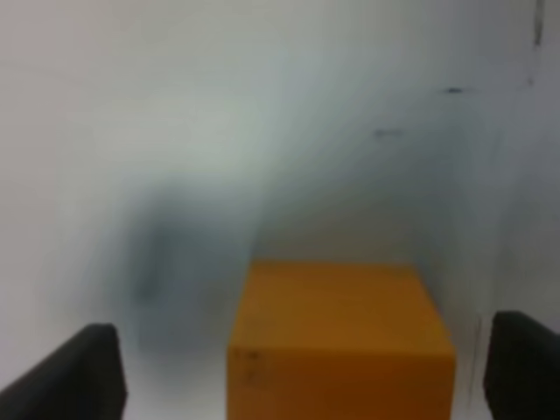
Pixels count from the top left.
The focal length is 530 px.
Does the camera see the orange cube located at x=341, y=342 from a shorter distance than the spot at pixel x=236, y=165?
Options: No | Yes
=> Yes
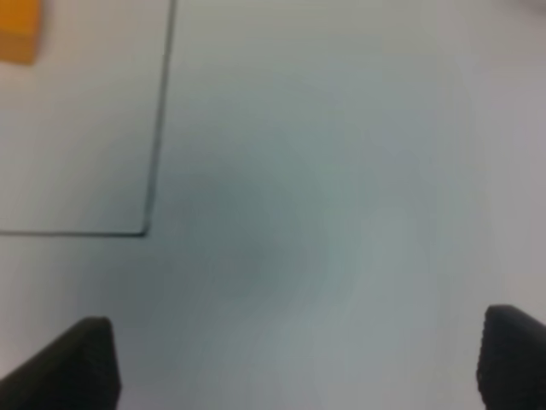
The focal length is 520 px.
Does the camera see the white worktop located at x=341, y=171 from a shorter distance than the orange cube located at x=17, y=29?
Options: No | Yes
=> No
